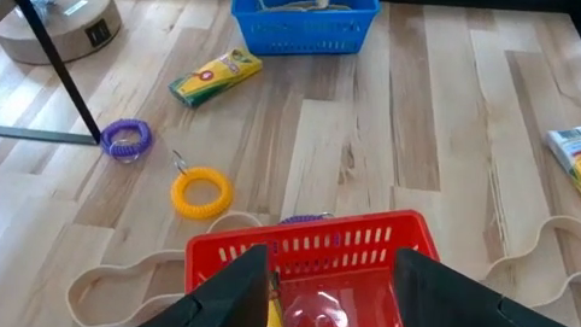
The horizontal and vertical correction to target the yellow packet at column 224, row 71 is 3 inches to the left and 2 inches up.
To center on the red basket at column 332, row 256, the arm must translate right.
The camera sees the yellow packet at column 224, row 71 at a depth of 16 inches.
